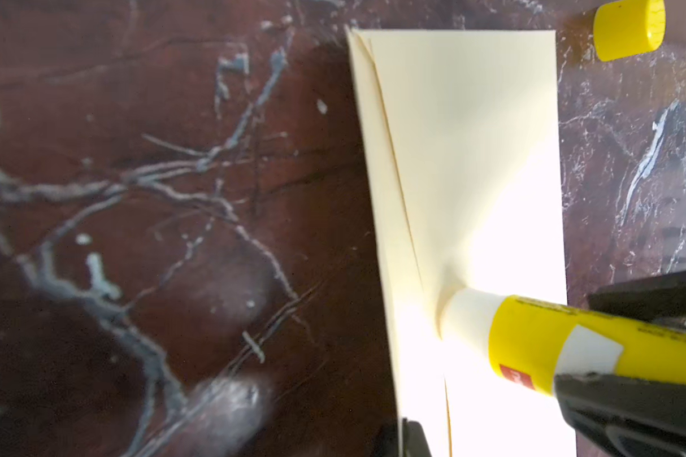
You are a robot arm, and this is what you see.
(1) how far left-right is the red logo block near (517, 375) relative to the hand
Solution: 3 cm right
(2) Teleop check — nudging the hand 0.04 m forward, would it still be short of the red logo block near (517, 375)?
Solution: No
